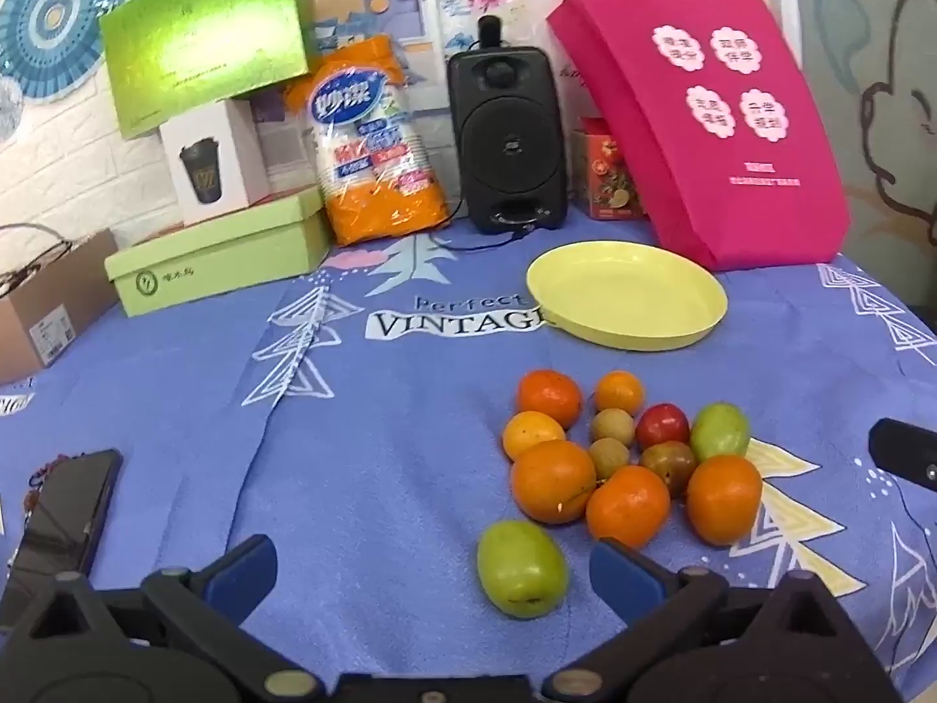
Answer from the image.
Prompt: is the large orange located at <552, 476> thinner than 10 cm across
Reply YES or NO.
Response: YES

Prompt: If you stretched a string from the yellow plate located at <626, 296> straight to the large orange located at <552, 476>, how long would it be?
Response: 26.3 cm

